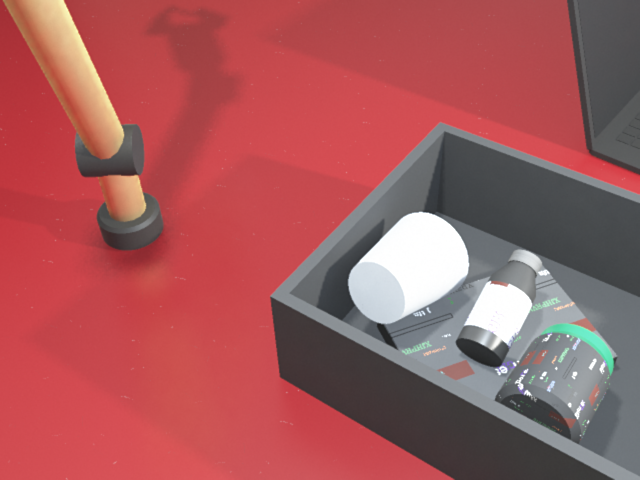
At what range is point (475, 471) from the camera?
63.7 centimetres

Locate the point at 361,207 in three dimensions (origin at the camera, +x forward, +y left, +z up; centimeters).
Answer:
(74.1, -4.0, 3.1)

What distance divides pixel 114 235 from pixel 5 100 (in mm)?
386

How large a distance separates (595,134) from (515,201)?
0.704 ft

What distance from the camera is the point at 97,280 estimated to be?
2.784 feet

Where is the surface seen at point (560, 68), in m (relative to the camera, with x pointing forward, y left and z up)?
(1.116, -0.349, 0.249)

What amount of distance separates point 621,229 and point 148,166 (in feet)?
1.88

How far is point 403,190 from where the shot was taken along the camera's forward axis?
2.598 ft

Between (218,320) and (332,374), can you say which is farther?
(218,320)

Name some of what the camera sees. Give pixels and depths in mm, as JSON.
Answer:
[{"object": "bottle", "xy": [500, 310], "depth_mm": 695}, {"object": "cup", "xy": [409, 268], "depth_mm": 692}]

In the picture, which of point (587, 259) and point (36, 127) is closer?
point (587, 259)

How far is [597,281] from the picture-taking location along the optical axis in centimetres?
81.9

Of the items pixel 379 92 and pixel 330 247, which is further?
pixel 379 92

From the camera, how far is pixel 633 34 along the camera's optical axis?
992mm

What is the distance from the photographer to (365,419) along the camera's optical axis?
69.6cm

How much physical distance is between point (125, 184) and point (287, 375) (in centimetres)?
27.7

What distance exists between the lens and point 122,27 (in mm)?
1245

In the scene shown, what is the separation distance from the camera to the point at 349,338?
629 mm
